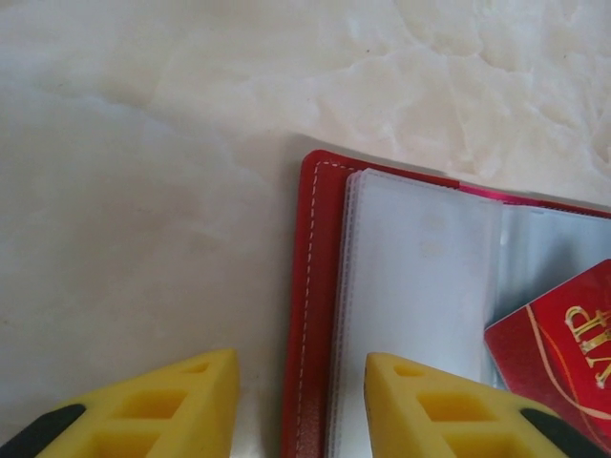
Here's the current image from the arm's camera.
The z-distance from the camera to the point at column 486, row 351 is 12.8 cm.
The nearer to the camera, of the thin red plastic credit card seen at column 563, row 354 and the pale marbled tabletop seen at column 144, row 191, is the pale marbled tabletop.
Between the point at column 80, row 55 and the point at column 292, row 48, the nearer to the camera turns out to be the point at column 80, row 55.
